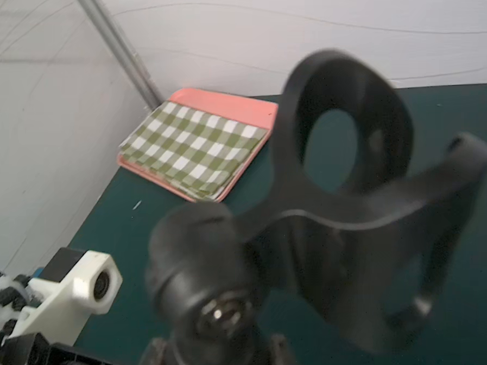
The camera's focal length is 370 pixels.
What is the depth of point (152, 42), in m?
0.751
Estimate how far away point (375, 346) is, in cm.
10.0
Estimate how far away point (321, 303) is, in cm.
8.9
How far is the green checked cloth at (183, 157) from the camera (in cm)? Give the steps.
Real size ~ 15.4 cm
Endpoints: (169, 183), (208, 113)
Size in the image = sqrt((208 - 169)**2 + (183 - 113)**2) = 80 px
Depth = focal length * real size / size in the image = 370 * 15.4 / 80 = 71.2 cm
